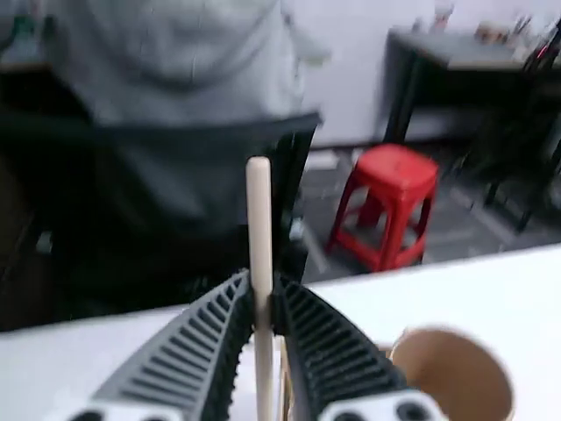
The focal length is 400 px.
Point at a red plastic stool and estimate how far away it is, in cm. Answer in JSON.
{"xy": [385, 203], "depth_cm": 140.0}
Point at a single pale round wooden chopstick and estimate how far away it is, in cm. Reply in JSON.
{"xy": [258, 203], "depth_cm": 12.2}
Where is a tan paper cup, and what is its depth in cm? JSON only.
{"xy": [456, 372], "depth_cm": 26.7}
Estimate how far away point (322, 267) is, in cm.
159.8
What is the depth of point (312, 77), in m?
2.145
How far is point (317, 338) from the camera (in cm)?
10.1
